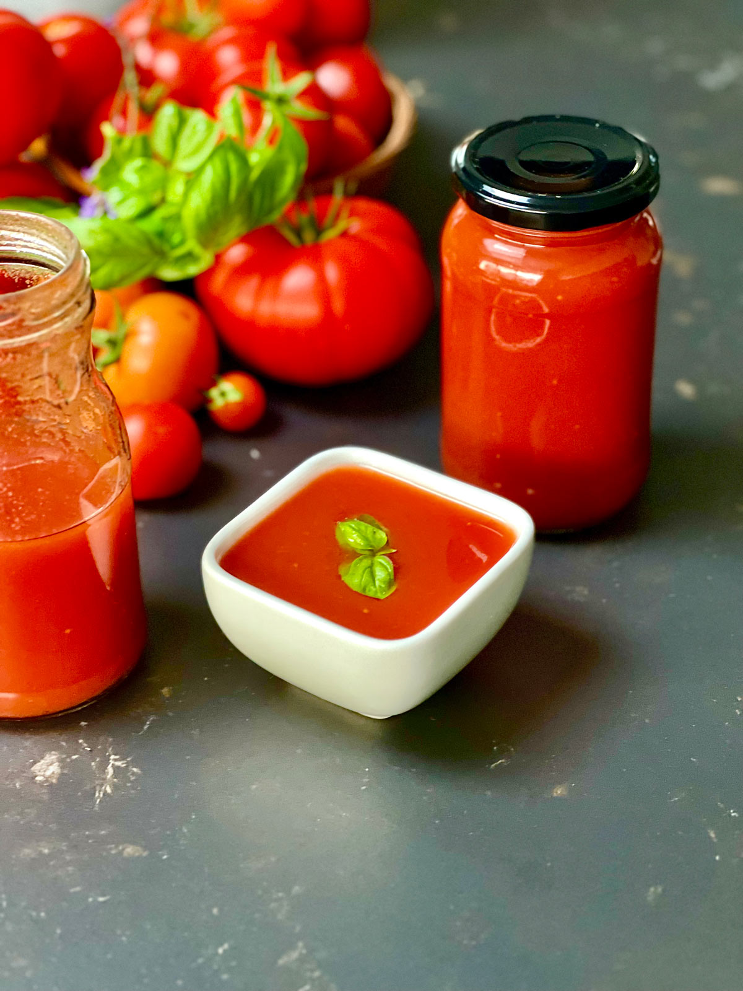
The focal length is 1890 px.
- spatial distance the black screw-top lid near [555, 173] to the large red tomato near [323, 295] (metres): 0.128
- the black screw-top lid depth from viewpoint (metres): 0.597
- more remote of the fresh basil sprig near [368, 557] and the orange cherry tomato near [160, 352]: orange cherry tomato
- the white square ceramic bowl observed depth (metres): 0.558
